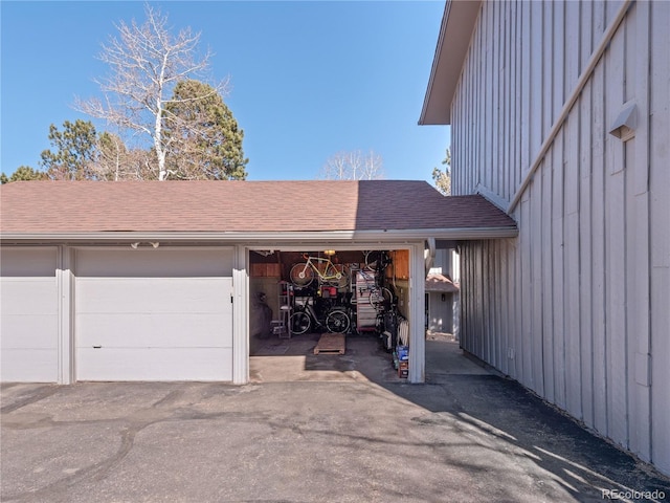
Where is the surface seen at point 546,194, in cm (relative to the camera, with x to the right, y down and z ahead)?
(298, -80, 446)

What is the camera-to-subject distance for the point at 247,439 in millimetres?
3482

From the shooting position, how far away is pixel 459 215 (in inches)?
213

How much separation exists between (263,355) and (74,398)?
3398 millimetres

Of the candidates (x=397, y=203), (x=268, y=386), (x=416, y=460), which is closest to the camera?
(x=416, y=460)

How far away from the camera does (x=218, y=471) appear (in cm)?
292

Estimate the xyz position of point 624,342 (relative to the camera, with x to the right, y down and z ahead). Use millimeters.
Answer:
(2877, 900, 3152)

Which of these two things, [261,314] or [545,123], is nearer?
[545,123]

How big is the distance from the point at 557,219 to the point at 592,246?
70 cm

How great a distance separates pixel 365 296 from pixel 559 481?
7.18 m

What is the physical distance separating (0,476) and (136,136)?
14.9 metres

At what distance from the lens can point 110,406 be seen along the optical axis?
174 inches

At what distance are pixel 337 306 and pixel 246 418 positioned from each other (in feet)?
21.0

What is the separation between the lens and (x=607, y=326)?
3.38 meters

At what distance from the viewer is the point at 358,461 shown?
3.05 meters

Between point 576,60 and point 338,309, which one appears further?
point 338,309

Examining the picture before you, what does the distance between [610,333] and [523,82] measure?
415 centimetres

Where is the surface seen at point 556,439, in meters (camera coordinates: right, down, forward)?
(2.39, 2.03, 3.42)

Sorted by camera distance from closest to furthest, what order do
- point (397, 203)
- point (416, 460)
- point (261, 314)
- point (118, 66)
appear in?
point (416, 460)
point (397, 203)
point (261, 314)
point (118, 66)

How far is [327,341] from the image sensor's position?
26.5ft

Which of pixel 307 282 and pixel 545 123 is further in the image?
pixel 307 282

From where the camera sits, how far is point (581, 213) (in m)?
3.75

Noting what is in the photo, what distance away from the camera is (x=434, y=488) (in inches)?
104
